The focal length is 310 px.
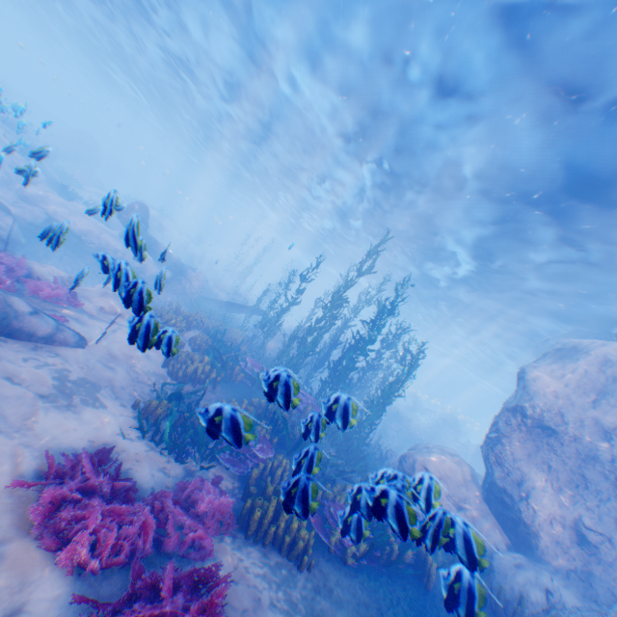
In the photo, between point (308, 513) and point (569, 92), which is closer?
point (308, 513)

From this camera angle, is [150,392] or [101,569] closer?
[101,569]

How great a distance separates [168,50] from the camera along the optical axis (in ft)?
67.8

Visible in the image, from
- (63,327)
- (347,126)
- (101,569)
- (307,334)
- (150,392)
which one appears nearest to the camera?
(101,569)

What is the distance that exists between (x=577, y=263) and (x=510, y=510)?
10.3m

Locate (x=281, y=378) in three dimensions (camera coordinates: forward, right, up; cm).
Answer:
(384, -34, -87)

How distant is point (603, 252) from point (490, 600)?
12083 millimetres

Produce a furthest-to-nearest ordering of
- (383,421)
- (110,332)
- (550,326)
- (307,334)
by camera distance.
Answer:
(383,421) → (550,326) → (307,334) → (110,332)

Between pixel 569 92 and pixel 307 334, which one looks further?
pixel 307 334

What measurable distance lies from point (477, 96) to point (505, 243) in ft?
25.4

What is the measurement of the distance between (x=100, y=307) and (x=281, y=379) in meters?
9.25

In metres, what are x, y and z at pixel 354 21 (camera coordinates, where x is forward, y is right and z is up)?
(10.08, 1.50, 9.37)

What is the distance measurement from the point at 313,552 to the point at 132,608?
3.71 meters

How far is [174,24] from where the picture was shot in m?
17.4

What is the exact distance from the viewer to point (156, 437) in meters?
6.69

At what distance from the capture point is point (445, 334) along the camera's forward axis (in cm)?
3869

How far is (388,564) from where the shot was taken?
6.22 m

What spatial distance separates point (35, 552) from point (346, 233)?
28.9 m

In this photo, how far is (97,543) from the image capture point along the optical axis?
4.07m

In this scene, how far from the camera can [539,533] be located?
8.45 meters

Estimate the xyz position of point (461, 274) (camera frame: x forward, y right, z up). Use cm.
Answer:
(2112, 1046, 234)

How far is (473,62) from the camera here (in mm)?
8766

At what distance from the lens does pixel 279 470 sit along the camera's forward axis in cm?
777
